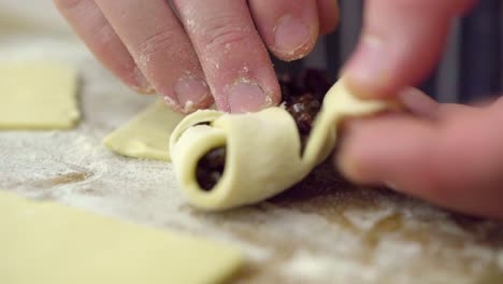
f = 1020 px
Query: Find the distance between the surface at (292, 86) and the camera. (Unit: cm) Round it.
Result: The range from the camera to the surface at (292, 86) is 34 cm.
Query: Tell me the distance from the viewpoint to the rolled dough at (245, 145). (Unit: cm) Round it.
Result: The rolled dough at (245, 145) lies at roughly 28 cm from the camera.
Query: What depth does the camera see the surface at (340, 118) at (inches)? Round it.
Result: The range from the camera to the surface at (340, 118) is 11 in.
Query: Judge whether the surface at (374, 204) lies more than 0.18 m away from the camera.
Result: Yes.
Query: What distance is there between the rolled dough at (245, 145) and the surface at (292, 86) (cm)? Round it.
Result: Between the rolled dough at (245, 145) and the surface at (292, 86), the distance is 7 cm.
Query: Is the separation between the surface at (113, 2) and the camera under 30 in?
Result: Yes.
